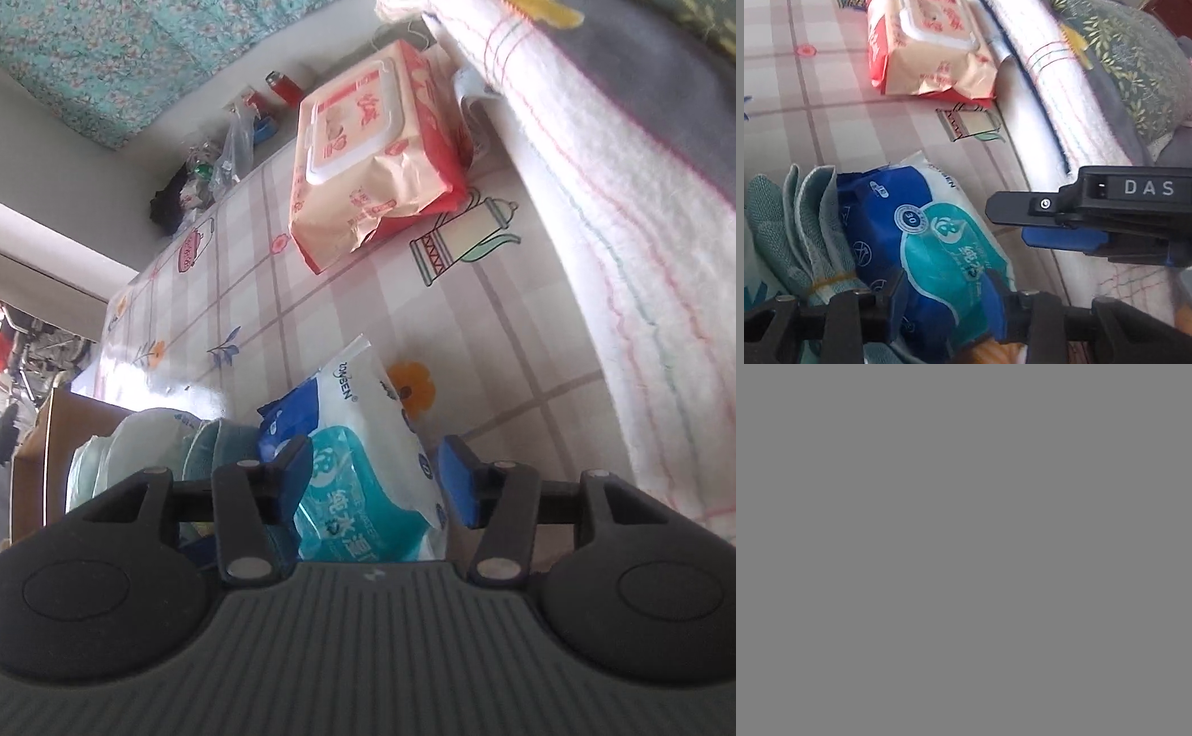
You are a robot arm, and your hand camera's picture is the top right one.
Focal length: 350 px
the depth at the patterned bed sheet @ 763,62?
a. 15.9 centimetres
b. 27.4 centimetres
b. 27.4 centimetres
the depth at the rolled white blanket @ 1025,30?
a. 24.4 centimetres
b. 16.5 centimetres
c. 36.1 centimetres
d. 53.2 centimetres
c. 36.1 centimetres
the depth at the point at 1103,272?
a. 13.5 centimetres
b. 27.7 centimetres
b. 27.7 centimetres
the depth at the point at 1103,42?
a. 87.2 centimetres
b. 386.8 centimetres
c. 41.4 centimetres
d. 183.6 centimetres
c. 41.4 centimetres
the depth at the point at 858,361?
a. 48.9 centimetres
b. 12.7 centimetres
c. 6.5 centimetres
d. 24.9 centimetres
c. 6.5 centimetres
